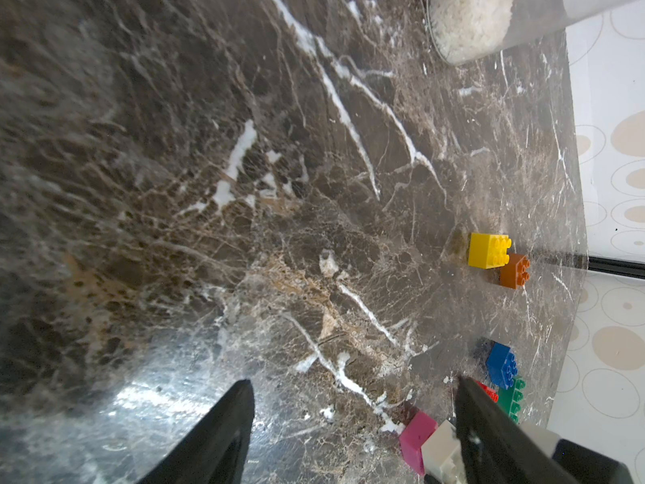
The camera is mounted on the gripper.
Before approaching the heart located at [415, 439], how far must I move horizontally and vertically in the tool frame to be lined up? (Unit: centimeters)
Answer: It's 5.3 cm right and 15.3 cm down in the gripper's frame.
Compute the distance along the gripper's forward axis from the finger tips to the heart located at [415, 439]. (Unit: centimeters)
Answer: 7.0 cm more.
